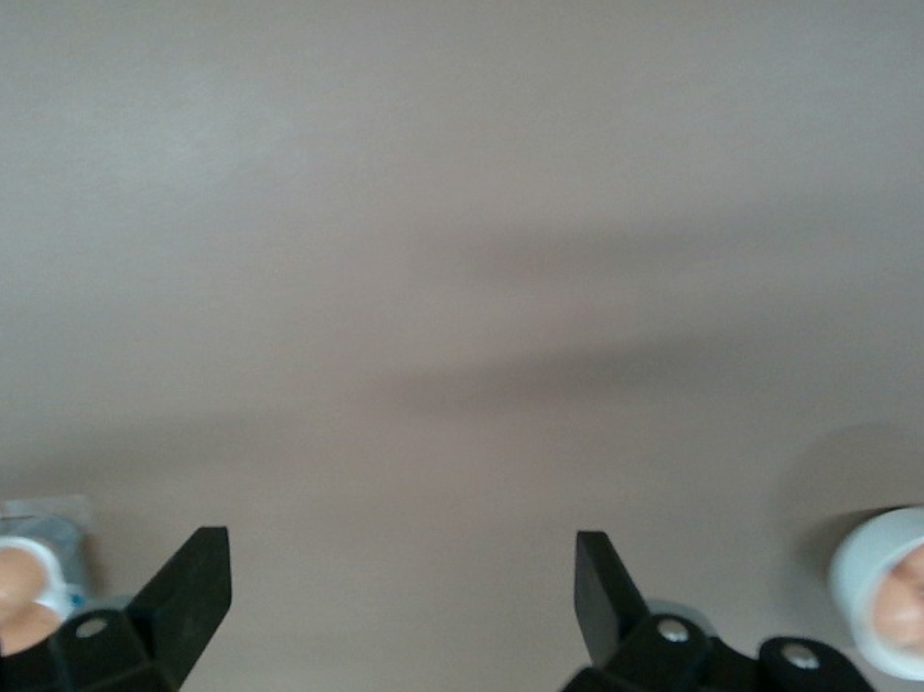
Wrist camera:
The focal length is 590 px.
Tell me whether the egg at <8, 578> is above or below the gripper axis in the wrist view, and how far.
Answer:
Moving 4.8 inches down aligns it.
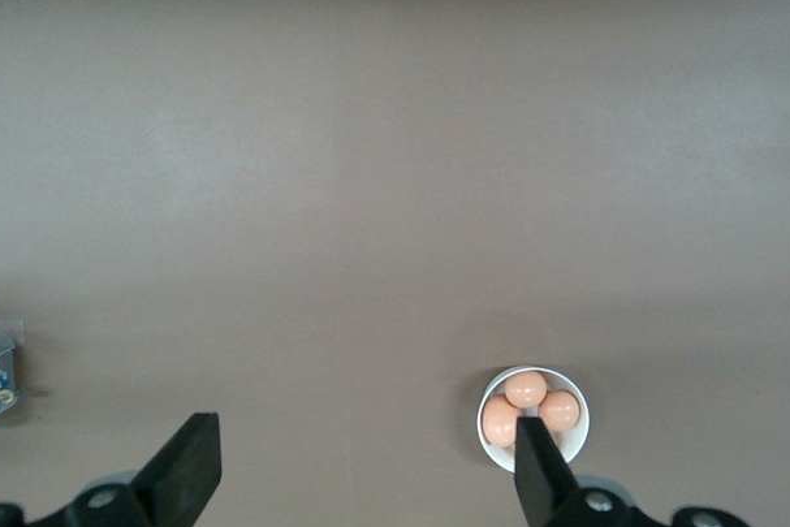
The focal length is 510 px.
Tell me whether the white bowl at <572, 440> is above or below the gripper axis in the wrist view, and how far.
Answer:
Moving 7.6 inches down aligns it.
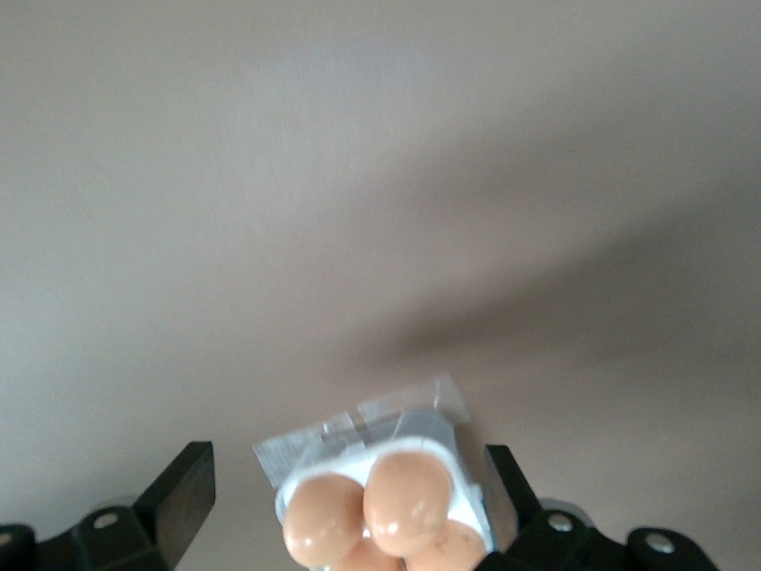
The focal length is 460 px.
Tell me whether the egg at <408, 490> is above or below the gripper axis in the wrist view, and how far.
Answer:
Moving 1.7 inches down aligns it.
